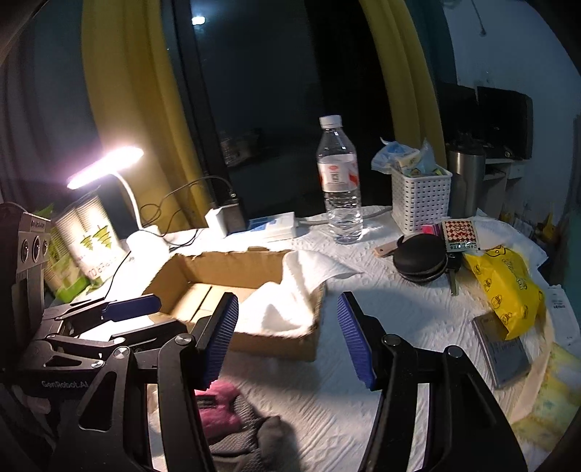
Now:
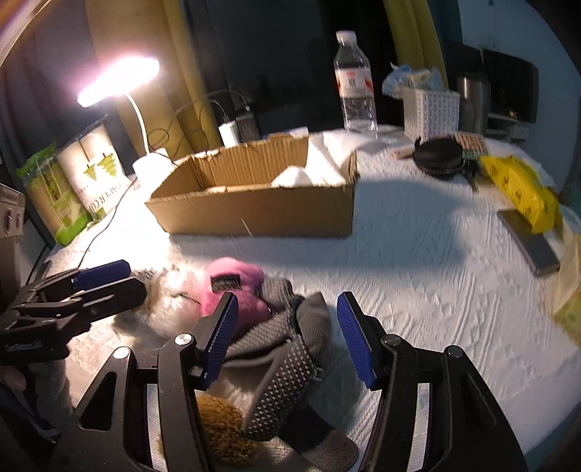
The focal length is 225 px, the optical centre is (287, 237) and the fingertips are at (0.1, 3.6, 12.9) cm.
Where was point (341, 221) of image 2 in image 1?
[302, 355]
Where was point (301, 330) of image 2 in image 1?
[259, 446]
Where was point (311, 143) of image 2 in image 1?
[285, 263]
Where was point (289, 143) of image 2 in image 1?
[267, 256]
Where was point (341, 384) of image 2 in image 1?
out of view
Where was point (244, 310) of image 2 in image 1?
[218, 424]
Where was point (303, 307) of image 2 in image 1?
[263, 428]
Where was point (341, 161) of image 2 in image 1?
[312, 288]
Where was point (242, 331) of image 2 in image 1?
[217, 438]
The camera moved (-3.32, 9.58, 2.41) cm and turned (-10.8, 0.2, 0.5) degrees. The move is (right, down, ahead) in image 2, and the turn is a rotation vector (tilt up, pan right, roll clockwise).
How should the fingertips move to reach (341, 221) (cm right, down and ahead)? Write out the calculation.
In image 1: (302, 355)
Lens distortion: too large to triangulate
Depth ≈ 20.6 cm
Right of the camera ≈ 5.1 cm
Down from the camera ≈ -1.5 cm
Offset = (right, down, depth) - fingertips = (5.1, -1.5, 20.6) - (0.1, 3.6, 12.9) = (5.0, -5.1, 7.7) cm
If I closed now, would that point be between the fingertips? no
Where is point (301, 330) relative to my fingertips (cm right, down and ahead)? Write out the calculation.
In image 1: (259, 446)
Lens distortion: too large to triangulate
Depth ≈ 14.1 cm
Right of the camera ≈ 0.9 cm
Down from the camera ≈ 6.3 cm
Offset = (right, down, depth) - fingertips = (0.9, 6.3, 14.1) - (0.1, 3.6, 12.9) = (0.8, 2.7, 1.2) cm
If I closed now, would that point be between the fingertips? no
